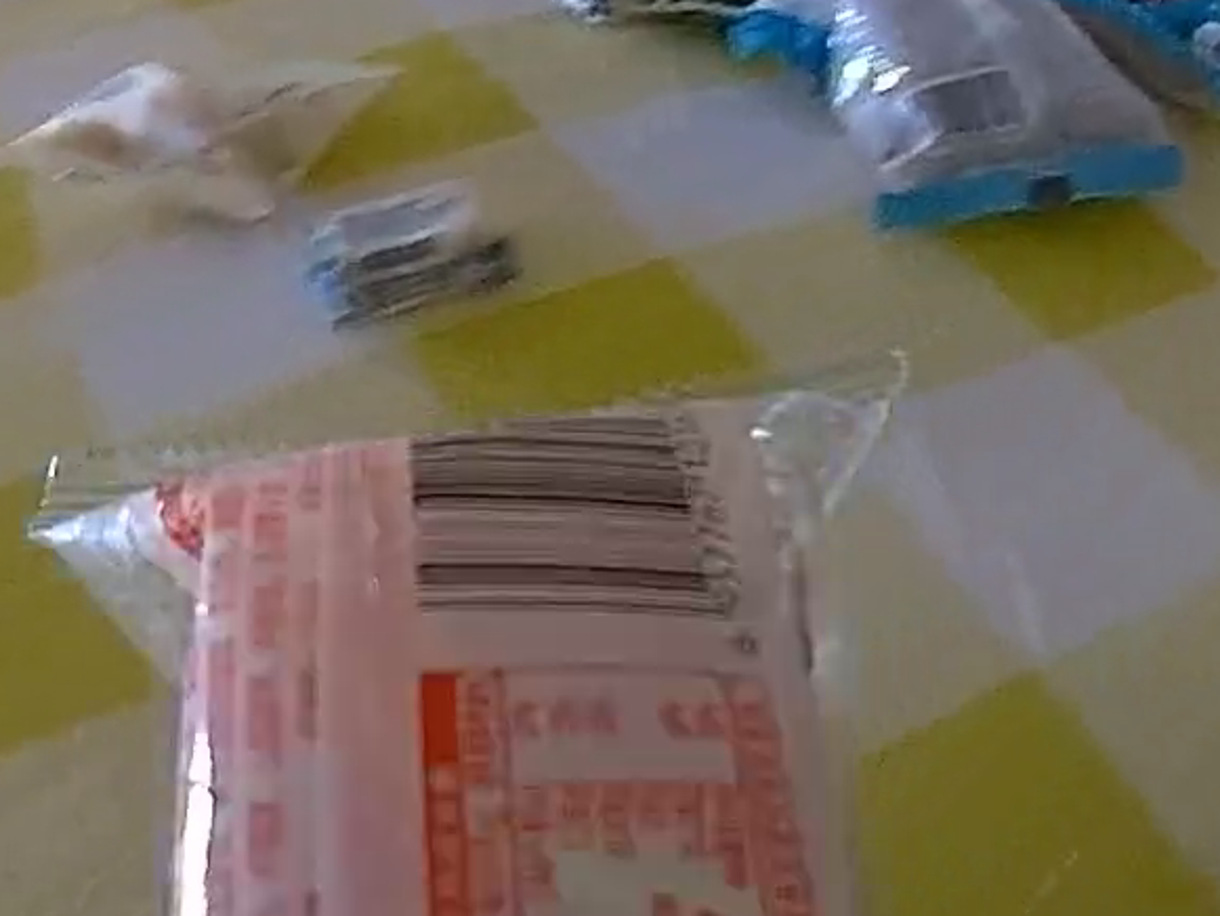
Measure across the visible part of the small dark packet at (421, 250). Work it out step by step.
Physical span ≈ 3.9 cm
Edge pixels: (308, 276), (505, 231)
Apparent span = √((505 − 308)² + (276 − 231)²) = 202 px
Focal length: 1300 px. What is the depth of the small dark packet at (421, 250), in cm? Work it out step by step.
Depth = focal length × physical span / apparent span = 1300 × 3.9 / 202 = 25.1 cm
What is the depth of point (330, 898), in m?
0.079
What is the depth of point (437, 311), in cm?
24.3
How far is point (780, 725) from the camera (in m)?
0.088
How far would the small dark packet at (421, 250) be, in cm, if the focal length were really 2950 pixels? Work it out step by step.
Depth = focal length × physical span / apparent span = 2950 × 3.9 / 202 = 57.0 cm
